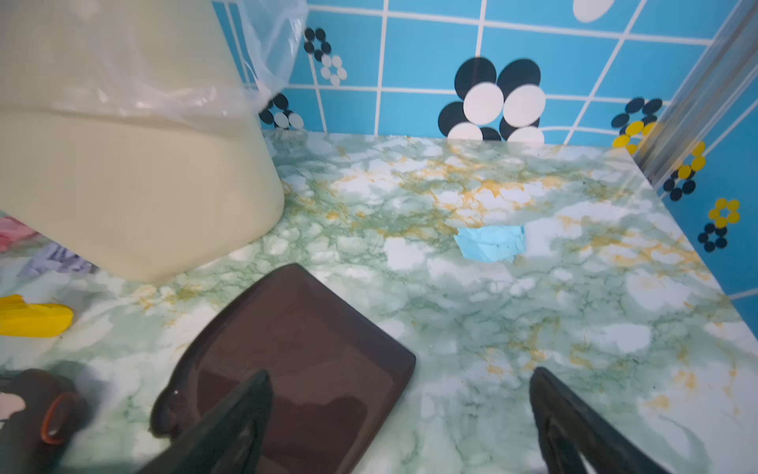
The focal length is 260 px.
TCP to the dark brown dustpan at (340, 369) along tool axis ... 8.3 cm
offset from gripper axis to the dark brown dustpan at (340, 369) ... left 4.6 cm, down 10.5 cm
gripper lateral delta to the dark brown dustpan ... left 4.6 cm
